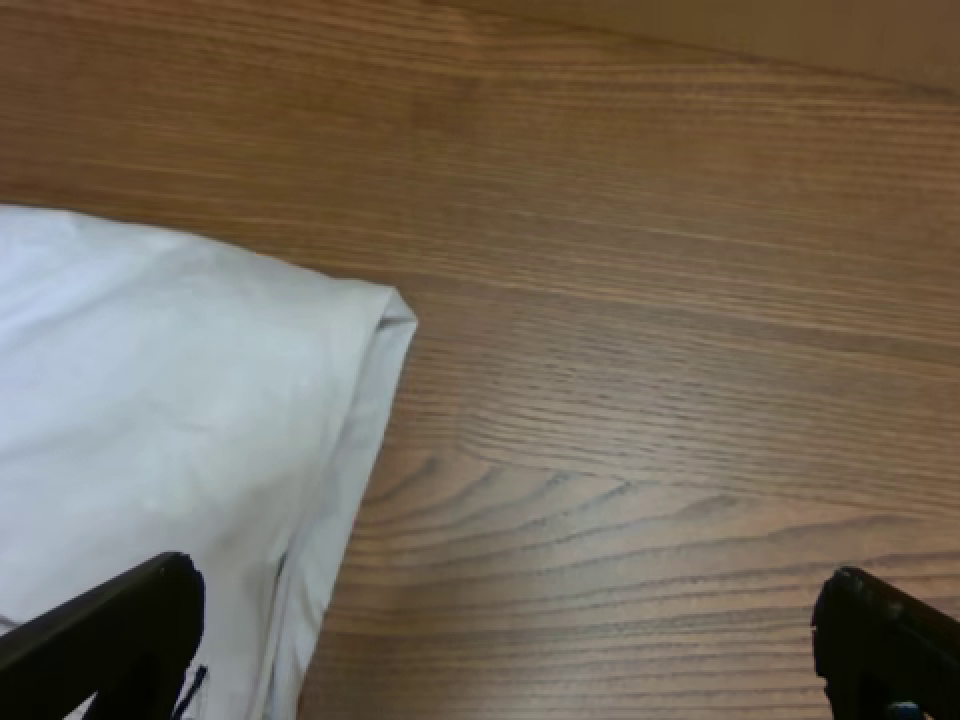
Prompt: how far the fabric near (137, 379) from gripper fingers
Response: approximately 9 in

